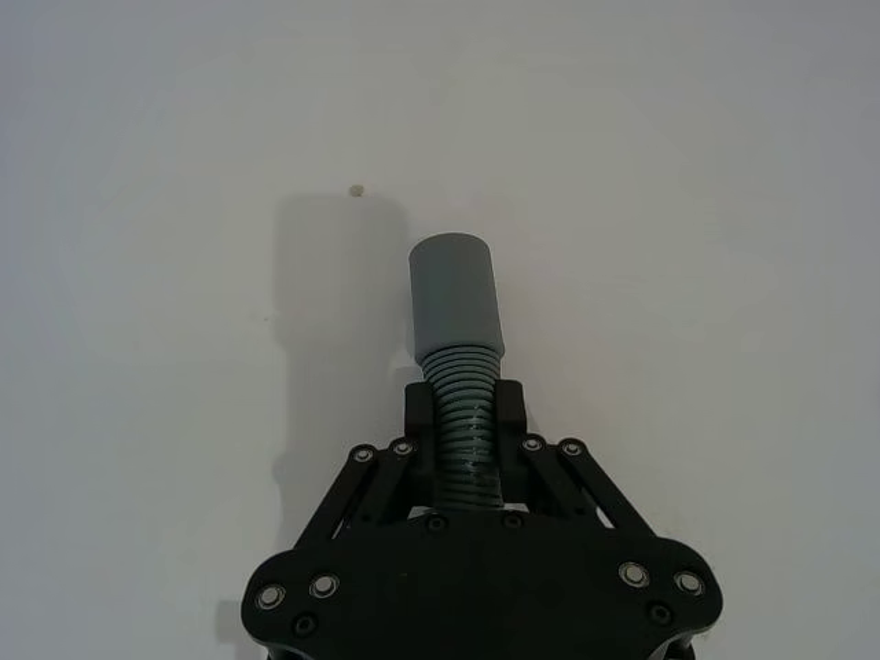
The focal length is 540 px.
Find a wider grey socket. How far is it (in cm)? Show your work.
Location: (453, 283)
Endpoints: (411, 299), (496, 292)
Span in the image = √((496 − 411)² + (299 − 292)²) = 85 px
Real span ≈ 2.8 cm
Depth = focal length × real span ÷ span in the image = 540 × 2.8 ÷ 85 = 17.8 cm
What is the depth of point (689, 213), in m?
0.209
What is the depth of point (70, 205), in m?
0.208
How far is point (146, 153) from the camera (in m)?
0.216
